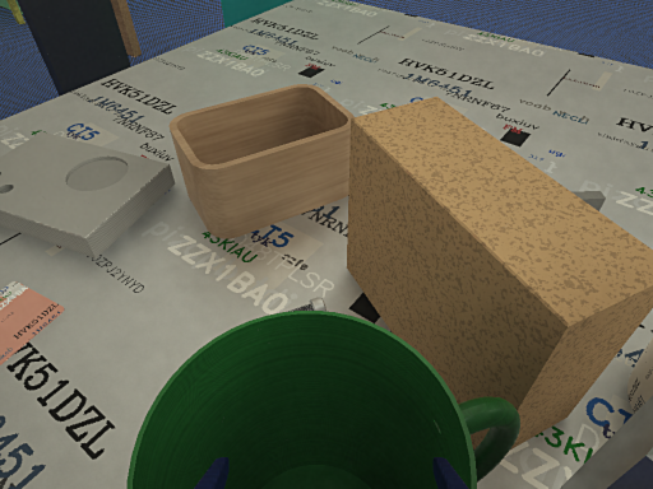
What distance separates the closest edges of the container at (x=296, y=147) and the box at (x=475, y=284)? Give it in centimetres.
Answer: roughly 7.1 cm
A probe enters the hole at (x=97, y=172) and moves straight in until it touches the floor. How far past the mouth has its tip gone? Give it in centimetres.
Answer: roughly 0.3 cm
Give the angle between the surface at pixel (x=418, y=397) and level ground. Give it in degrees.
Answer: roughly 89°
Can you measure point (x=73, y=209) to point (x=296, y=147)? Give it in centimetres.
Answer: roughly 17.9 cm
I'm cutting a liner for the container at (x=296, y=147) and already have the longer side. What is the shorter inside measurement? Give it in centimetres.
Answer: roughly 7.7 cm
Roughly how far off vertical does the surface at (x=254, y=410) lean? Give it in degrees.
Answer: roughly 3°
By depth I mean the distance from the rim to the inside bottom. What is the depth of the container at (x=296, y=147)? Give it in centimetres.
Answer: roughly 6.0 cm
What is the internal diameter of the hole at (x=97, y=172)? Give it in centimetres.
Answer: roughly 5.0 cm
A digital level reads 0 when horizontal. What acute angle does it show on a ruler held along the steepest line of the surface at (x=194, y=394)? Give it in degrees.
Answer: roughly 89°
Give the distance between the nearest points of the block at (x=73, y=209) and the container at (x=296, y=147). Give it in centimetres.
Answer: roughly 1.5 cm
